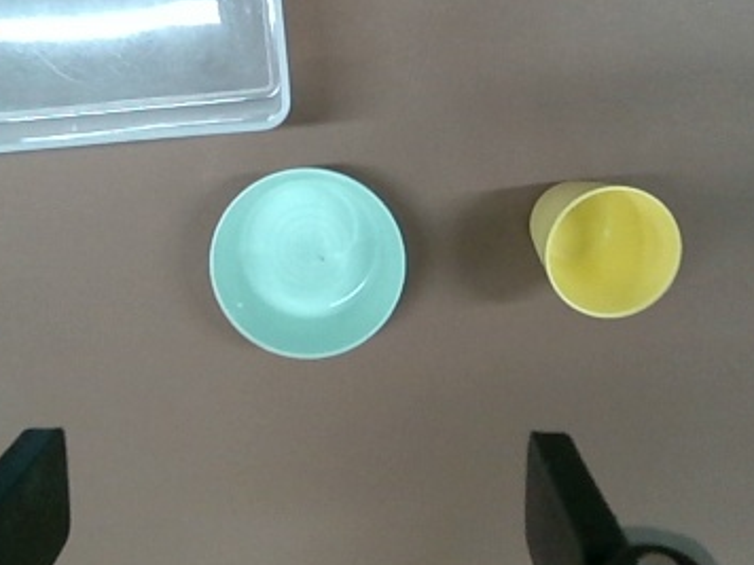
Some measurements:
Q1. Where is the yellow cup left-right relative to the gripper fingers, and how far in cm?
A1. 17.8 to the right

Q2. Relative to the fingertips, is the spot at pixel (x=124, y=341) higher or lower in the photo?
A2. Higher

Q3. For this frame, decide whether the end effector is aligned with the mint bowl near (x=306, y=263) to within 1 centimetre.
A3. No

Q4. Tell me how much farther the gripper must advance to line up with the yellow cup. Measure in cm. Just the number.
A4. 36.5

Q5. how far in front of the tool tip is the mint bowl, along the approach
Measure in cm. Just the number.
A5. 37.7

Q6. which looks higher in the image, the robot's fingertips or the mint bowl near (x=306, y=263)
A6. The mint bowl near (x=306, y=263)

